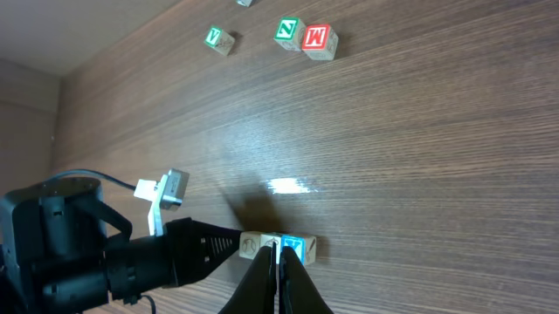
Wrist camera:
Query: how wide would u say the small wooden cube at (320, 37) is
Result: 0.041 m.
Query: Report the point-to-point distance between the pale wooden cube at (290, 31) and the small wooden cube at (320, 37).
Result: 0.047 m.
